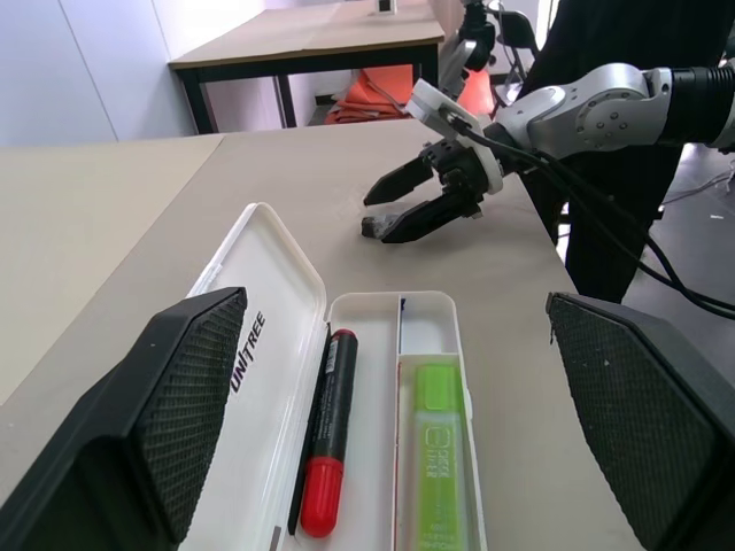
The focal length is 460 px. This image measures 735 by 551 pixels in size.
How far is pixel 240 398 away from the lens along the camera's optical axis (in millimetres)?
216

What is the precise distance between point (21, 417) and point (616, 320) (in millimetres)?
345

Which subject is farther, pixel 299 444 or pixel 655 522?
pixel 299 444

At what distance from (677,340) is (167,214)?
1.743ft

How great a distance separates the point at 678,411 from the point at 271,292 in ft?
0.77

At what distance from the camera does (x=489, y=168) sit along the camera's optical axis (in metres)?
0.36

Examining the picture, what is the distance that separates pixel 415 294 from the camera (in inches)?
12.65

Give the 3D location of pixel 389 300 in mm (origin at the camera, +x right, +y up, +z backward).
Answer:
(17, -16, -325)

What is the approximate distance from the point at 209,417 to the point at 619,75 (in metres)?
0.38

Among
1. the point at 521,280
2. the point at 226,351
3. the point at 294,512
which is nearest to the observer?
the point at 226,351

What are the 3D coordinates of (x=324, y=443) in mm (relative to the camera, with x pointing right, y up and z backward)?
(-21, -84, -228)

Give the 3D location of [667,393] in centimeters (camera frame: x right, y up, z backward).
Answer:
(4.3, -1.6, -6.3)

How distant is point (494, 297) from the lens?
0.33m

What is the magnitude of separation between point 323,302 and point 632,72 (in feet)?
0.95

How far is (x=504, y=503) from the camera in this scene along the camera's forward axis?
0.681ft

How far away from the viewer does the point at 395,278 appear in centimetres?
36.7

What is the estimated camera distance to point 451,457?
0.730ft

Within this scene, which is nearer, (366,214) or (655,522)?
(655,522)

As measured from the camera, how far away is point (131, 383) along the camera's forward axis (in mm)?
63

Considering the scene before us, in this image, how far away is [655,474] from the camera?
66 millimetres

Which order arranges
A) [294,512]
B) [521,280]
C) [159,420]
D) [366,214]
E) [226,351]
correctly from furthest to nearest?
[366,214], [521,280], [294,512], [226,351], [159,420]

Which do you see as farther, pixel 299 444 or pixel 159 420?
pixel 299 444

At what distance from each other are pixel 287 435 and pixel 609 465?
0.18 metres
